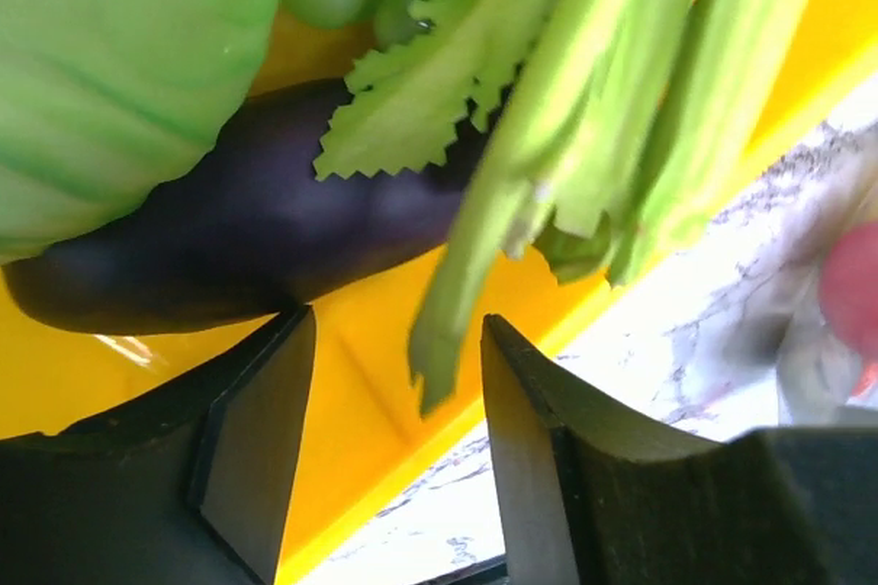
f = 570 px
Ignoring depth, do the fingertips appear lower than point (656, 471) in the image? no
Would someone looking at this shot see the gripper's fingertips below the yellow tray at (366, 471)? no
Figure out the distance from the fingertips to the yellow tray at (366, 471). 4 cm
